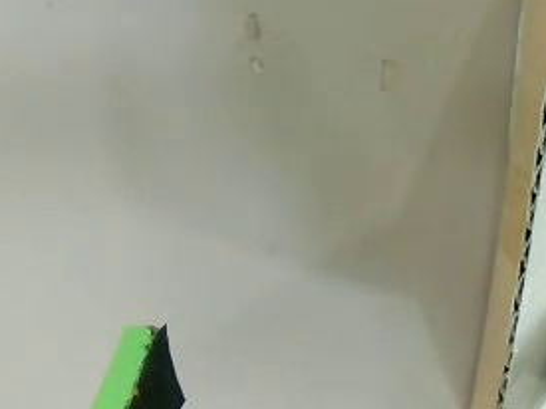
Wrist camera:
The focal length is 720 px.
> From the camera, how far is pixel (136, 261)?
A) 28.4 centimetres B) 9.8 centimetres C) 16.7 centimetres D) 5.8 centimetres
A) 28.4 centimetres
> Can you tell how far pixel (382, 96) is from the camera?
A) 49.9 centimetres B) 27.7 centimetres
B) 27.7 centimetres
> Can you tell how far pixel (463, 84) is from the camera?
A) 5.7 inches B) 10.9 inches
B) 10.9 inches
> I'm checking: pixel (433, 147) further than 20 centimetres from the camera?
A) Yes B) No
A) Yes
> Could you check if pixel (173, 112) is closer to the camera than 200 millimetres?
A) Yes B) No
B) No
